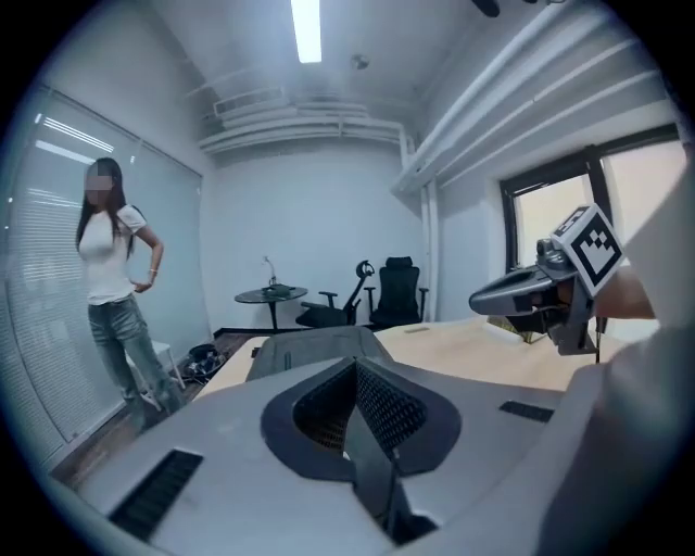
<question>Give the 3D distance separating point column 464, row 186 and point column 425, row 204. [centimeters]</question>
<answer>About 52 centimetres, straight-line.</answer>
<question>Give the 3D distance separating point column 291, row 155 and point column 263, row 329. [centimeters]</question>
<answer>About 247 centimetres, straight-line.</answer>
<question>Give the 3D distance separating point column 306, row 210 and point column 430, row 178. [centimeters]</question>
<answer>About 155 centimetres, straight-line.</answer>
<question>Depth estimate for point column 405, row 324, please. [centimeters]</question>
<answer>148 centimetres or so.</answer>
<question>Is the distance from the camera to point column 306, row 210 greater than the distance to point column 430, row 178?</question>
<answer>Yes</answer>
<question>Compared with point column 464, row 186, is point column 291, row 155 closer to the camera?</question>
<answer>No</answer>
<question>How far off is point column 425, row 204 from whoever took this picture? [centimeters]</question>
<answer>Roughly 181 centimetres from the viewpoint.</answer>
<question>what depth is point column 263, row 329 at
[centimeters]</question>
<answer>Roughly 214 centimetres.</answer>
